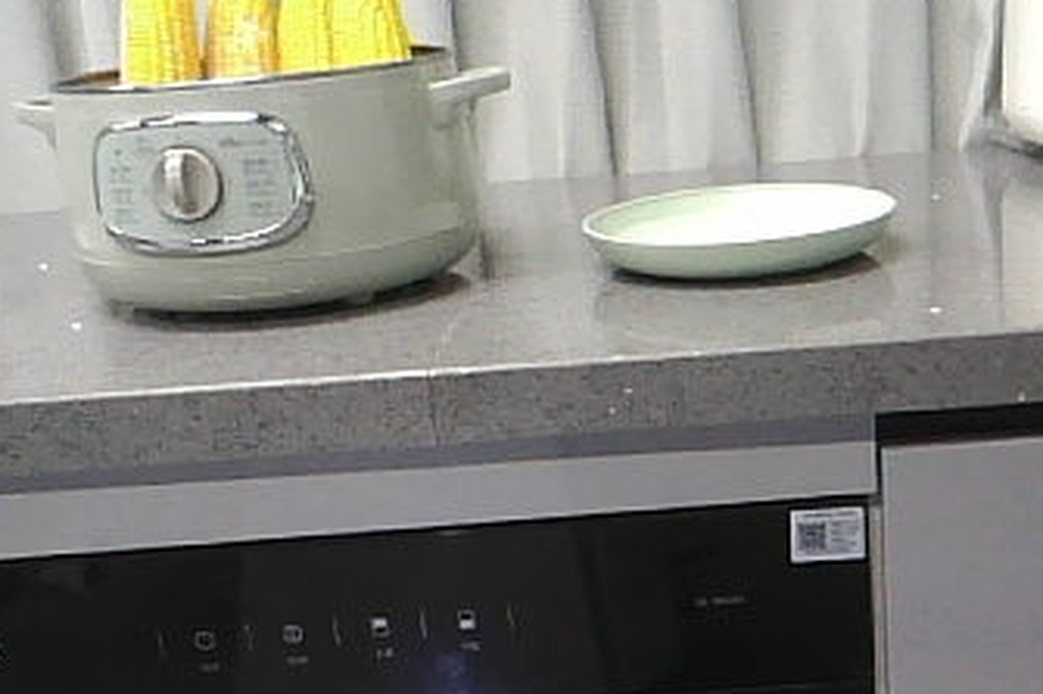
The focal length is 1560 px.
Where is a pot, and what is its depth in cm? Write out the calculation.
Pixel: (294, 188)
Edges: (67, 199), (474, 168)
Span in pixels = √((474 - 67)² + (199 - 168)²) = 408 px
Physical span ≈ 23.3 cm
Depth = focal length × physical span / span in pixels = 1560 × 23.3 / 408 = 89.1 cm
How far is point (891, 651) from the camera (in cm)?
85.5
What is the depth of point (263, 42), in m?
1.011
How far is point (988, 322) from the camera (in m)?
0.793
